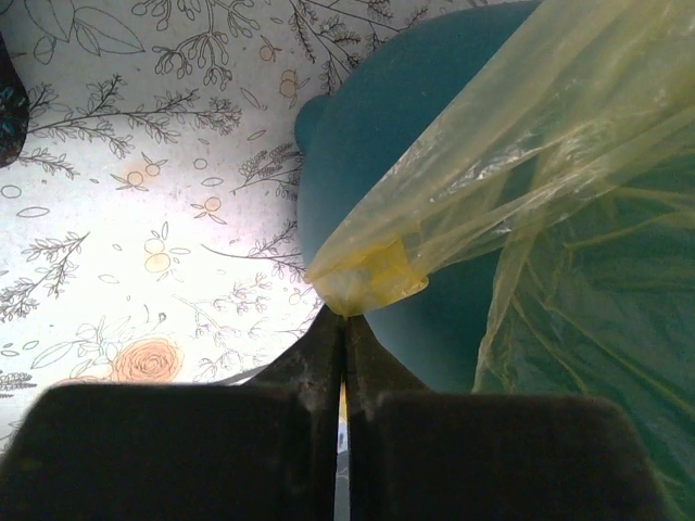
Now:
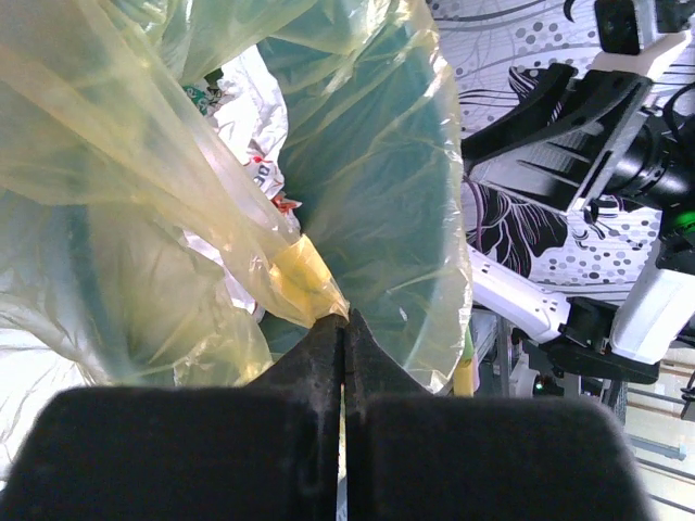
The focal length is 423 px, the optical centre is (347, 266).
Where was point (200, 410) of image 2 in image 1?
on the gripper
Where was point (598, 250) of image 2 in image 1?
out of view
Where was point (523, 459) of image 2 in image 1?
on the gripper
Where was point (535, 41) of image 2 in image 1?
out of view
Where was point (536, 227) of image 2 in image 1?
out of view
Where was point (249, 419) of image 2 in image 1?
on the gripper
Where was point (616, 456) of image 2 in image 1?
on the gripper
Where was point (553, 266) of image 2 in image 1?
out of view
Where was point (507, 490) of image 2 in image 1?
on the gripper
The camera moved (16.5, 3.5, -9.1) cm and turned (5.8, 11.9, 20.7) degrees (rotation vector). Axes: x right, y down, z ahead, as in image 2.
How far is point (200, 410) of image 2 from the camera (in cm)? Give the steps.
Same point in image 1: it moves with the camera, so can't triangulate
Depth by eye ≈ 3.3 cm
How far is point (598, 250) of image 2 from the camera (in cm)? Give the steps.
Same point in image 1: out of view, so can't triangulate
Depth by eye ≈ 76.3 cm
